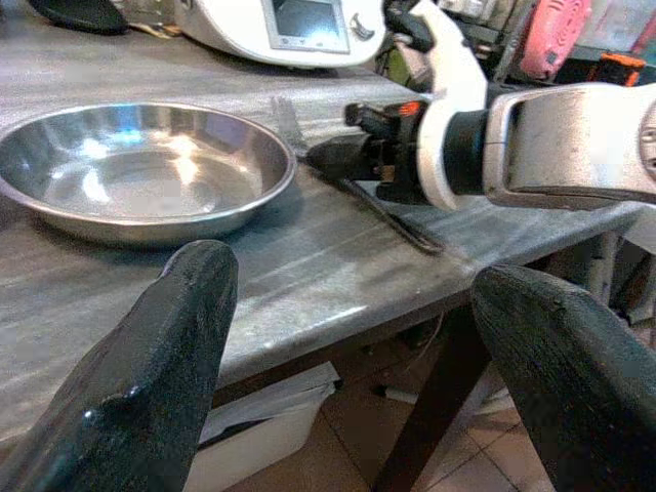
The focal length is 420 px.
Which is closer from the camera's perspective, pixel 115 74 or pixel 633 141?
pixel 633 141

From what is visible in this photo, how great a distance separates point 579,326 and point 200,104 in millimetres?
408

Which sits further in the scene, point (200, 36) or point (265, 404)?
point (265, 404)

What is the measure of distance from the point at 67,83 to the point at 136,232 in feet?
0.97

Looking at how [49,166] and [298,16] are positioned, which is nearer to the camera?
[49,166]

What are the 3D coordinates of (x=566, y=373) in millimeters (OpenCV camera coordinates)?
(39, 21, 69)

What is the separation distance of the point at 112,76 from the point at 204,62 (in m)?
0.14

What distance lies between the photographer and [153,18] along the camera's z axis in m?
0.63

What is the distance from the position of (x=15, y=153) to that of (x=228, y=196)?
4.41 inches

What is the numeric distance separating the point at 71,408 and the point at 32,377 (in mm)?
123

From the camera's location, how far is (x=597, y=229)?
1.115 feet

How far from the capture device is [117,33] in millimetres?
579

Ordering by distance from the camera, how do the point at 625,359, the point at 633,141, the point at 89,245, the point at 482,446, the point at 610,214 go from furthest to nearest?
1. the point at 482,446
2. the point at 610,214
3. the point at 89,245
4. the point at 633,141
5. the point at 625,359

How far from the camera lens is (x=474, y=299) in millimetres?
104

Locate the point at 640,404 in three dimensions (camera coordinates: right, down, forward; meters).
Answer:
(0.042, 0.022, 0.057)

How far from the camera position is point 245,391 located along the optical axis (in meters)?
0.19

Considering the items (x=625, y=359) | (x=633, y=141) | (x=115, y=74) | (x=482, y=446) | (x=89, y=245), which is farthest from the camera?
(x=482, y=446)

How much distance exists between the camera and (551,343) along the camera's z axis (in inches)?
2.86

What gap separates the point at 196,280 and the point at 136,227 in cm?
13.0

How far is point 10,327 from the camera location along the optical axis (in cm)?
16.5

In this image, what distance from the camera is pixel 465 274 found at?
0.25 meters

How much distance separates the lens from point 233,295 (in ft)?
0.33

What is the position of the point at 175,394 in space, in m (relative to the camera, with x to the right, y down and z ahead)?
(-0.025, 0.024, 0.066)
